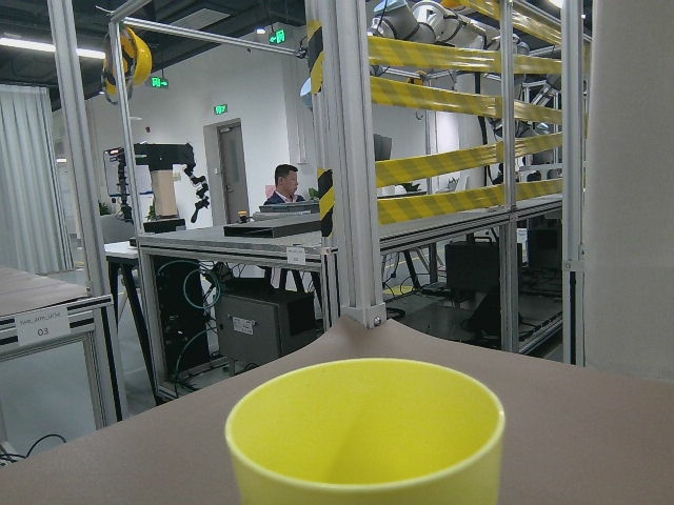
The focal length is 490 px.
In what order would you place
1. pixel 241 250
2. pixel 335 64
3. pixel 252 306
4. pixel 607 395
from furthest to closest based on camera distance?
pixel 252 306 > pixel 241 250 > pixel 335 64 > pixel 607 395

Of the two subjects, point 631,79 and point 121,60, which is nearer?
point 631,79

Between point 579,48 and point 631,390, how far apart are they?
0.742 metres

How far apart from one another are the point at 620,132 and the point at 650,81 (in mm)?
90

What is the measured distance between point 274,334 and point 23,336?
4.000 ft

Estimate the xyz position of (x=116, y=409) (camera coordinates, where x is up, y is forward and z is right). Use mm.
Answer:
(-291, 915, -413)

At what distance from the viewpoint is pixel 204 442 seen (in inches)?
12.27

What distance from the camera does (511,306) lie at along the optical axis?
88.65 inches

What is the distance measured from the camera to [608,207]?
85.6 centimetres

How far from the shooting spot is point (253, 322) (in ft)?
6.775

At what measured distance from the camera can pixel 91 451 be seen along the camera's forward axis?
1.014ft

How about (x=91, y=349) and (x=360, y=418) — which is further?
(x=91, y=349)

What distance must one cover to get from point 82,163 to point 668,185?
1004 millimetres

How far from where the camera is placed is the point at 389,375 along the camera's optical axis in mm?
168

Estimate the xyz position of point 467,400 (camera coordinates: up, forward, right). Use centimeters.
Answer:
(-4.4, 14.6, 3.9)

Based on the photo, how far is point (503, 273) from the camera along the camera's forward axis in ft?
7.368

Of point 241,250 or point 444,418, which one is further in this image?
point 241,250

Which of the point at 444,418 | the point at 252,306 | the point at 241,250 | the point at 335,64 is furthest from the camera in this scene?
the point at 252,306

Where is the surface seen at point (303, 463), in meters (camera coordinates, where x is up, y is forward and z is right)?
(-0.067, 0.156, -0.011)

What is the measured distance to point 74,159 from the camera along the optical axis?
0.858m

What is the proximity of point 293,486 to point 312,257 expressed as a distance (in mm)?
1282

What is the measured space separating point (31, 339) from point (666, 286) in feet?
3.496

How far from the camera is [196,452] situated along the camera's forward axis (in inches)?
11.81
